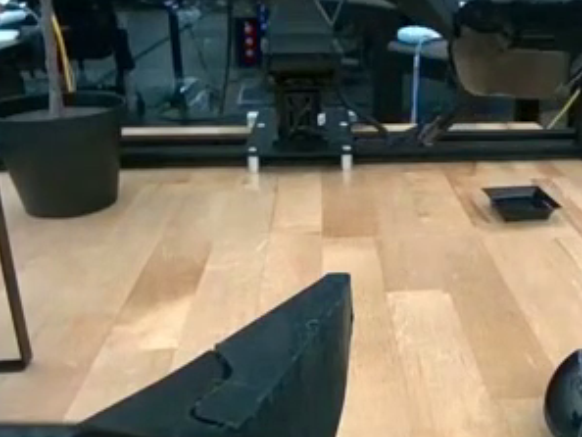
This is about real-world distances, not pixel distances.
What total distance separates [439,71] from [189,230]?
77.1 cm

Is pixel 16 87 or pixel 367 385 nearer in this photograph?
pixel 367 385

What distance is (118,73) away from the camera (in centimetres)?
328.1

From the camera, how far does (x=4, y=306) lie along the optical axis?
1.649 feet

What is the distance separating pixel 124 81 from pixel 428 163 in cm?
276.7

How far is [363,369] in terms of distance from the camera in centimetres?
40.0

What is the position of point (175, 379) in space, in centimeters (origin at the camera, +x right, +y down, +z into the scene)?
(-1.2, 1.7, 7.2)

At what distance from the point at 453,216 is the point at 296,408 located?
0.565m

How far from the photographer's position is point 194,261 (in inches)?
21.92

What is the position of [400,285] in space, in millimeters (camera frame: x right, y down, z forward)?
(86, 52, 494)

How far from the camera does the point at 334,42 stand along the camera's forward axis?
27.55 inches

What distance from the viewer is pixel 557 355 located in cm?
39.4

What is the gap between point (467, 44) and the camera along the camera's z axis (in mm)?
337

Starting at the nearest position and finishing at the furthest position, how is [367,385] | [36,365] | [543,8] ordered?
[543,8], [367,385], [36,365]

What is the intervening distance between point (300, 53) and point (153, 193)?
0.217 metres

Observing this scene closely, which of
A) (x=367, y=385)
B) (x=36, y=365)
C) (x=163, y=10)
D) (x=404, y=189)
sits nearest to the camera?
(x=367, y=385)

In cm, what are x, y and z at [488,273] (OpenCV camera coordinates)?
(16.2, 4.6, 50.5)

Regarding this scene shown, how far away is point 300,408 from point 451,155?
731 mm

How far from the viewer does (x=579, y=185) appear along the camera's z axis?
0.677 meters

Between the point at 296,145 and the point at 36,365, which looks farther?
the point at 296,145

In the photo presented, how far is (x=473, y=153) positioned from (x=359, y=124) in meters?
0.156

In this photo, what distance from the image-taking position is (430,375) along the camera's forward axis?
1.278ft
